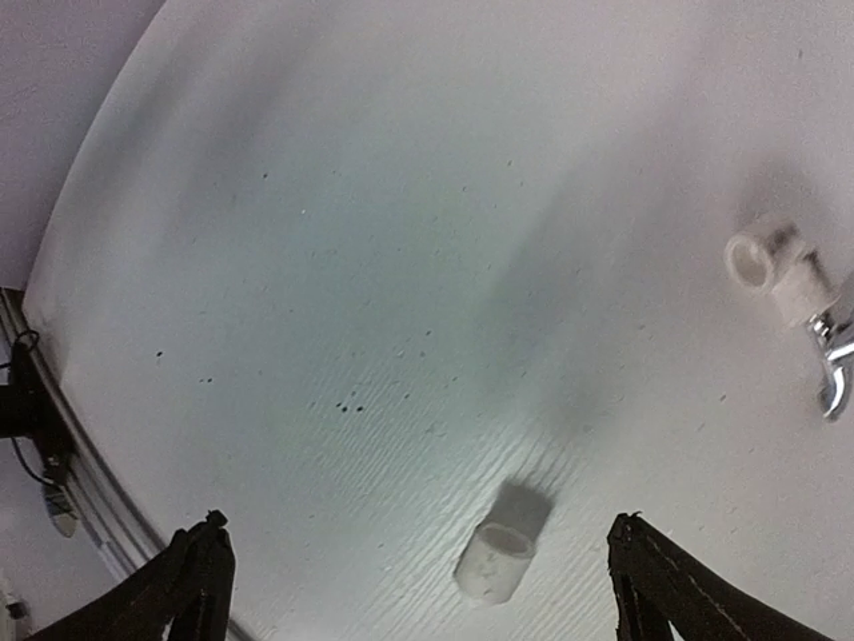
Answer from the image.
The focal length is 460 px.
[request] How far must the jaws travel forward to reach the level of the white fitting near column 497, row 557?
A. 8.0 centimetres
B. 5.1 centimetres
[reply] A.
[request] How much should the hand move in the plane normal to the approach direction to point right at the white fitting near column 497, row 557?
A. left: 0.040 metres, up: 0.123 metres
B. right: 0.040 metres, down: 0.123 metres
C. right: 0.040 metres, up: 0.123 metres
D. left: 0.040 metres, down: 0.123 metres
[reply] B.
